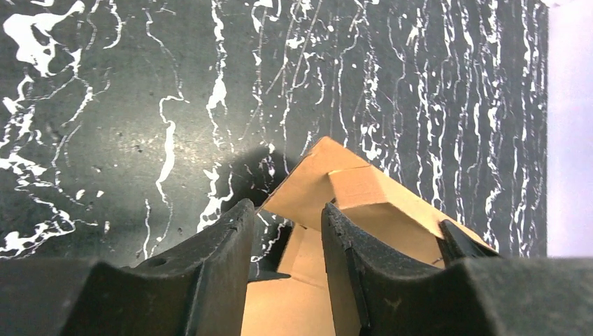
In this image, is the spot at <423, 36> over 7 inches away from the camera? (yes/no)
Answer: yes
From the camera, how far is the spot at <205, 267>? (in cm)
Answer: 7.2 centimetres
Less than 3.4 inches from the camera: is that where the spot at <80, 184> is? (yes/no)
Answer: no
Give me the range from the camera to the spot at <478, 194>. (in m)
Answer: 0.484 metres
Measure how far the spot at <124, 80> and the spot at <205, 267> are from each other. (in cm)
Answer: 20.3 centimetres
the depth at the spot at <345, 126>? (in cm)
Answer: 33.5 centimetres
